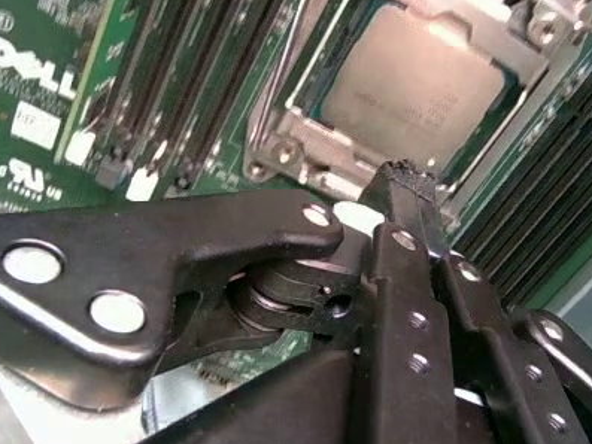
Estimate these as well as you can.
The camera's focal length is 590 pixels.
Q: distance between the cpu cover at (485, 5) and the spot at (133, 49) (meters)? ~0.098 meters
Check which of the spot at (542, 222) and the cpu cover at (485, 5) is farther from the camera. the spot at (542, 222)
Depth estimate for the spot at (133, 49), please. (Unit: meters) ~0.172 meters
